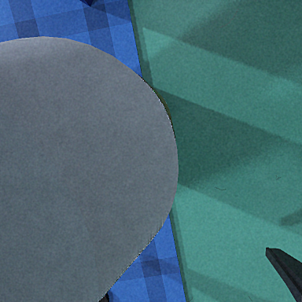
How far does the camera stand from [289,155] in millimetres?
134

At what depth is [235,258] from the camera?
14.8cm

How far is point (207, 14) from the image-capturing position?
0.12m

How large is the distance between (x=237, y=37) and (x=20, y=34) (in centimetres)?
10.8

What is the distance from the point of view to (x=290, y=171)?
0.14m

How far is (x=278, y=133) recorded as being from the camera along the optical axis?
13.3 centimetres

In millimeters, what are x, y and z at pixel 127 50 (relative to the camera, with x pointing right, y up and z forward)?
(-12, 50, 127)

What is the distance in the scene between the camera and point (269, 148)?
0.441 ft

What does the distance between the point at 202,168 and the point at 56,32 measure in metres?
0.10

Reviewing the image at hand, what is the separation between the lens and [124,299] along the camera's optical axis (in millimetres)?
156

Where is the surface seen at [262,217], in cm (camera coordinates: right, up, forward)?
(6.4, -3.8, 14.2)

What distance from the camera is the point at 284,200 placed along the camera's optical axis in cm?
14.0

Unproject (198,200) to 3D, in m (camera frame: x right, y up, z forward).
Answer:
(0.027, -0.028, 0.143)

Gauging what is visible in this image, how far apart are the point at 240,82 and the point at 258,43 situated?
0.80 inches

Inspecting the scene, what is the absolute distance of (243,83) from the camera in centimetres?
12.9

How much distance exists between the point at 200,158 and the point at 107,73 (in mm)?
111
